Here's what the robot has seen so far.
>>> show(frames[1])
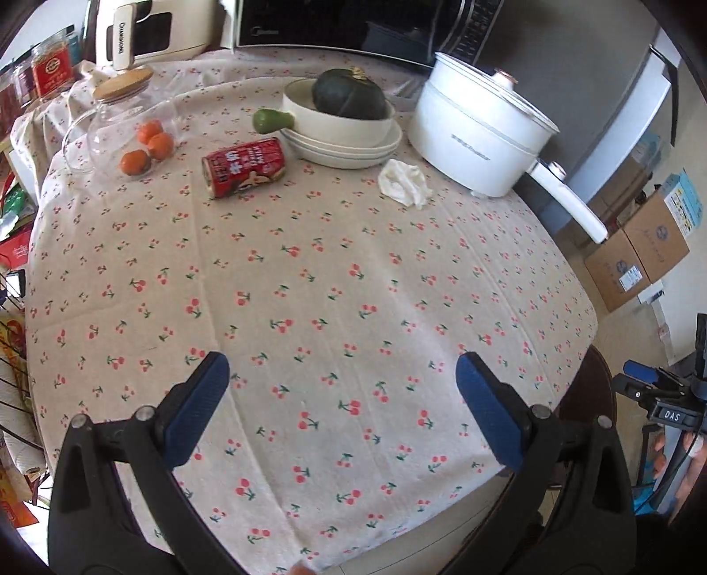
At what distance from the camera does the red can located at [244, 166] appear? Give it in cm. 24.7
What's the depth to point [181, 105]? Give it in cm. 30.5
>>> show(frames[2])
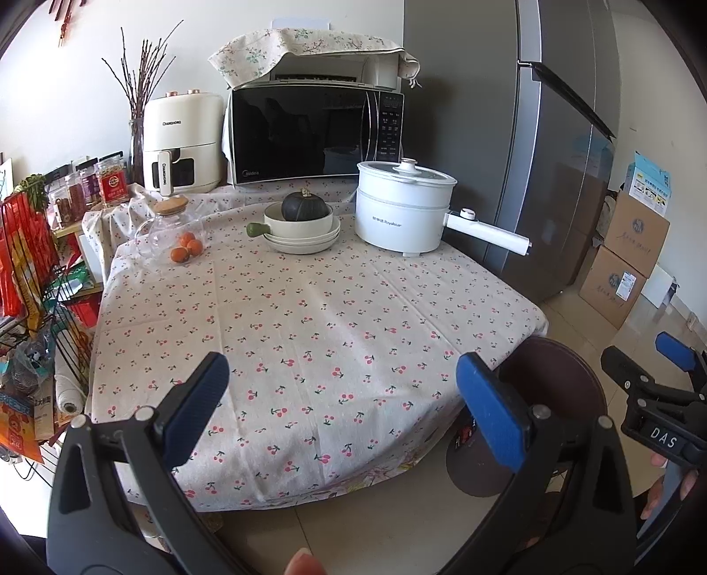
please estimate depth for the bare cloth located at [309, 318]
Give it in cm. 41.1
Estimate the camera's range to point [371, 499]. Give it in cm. 40.6
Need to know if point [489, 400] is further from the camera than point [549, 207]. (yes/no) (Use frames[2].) no
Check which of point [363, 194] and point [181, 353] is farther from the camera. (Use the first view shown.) point [363, 194]
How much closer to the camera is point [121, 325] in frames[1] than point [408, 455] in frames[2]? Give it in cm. 16.8
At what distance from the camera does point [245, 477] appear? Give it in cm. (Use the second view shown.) 20.7
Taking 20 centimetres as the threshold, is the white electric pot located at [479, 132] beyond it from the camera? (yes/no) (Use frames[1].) yes
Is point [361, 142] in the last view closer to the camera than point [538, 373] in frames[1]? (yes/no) no
